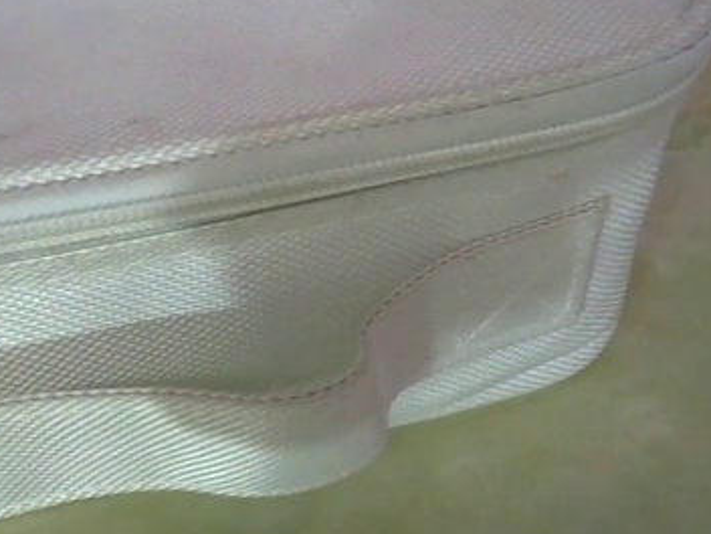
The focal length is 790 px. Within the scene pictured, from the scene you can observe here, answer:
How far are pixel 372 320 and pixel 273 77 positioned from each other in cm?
4.9

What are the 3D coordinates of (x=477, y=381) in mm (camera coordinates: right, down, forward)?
(29, 27, 184)

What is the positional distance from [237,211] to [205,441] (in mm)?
46

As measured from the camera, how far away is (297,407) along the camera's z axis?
0.140m

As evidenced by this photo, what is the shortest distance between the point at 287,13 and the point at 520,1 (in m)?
0.044

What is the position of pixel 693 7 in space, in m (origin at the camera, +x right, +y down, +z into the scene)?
(0.062, -0.047, 0.146)

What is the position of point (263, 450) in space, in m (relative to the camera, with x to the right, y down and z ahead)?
(-0.017, 0.034, 0.146)

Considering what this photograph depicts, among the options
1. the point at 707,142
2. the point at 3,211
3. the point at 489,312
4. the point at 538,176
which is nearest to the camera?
the point at 3,211

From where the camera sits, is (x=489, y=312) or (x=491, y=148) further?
(x=489, y=312)

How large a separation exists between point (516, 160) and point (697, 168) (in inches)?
6.07

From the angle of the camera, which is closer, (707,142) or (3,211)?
(3,211)

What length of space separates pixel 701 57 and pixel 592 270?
48 mm

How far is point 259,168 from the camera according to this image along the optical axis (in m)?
0.128

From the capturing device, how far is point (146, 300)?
0.140m

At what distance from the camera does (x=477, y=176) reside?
140mm

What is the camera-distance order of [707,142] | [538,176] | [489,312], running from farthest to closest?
[707,142] > [489,312] > [538,176]

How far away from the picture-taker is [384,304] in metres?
0.153

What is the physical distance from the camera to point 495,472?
0.183 metres

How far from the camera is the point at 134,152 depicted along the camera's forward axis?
124mm

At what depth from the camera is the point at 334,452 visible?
5.91 inches

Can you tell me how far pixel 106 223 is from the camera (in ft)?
0.417

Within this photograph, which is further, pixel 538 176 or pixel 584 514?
pixel 584 514

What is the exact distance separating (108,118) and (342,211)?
4.1 cm
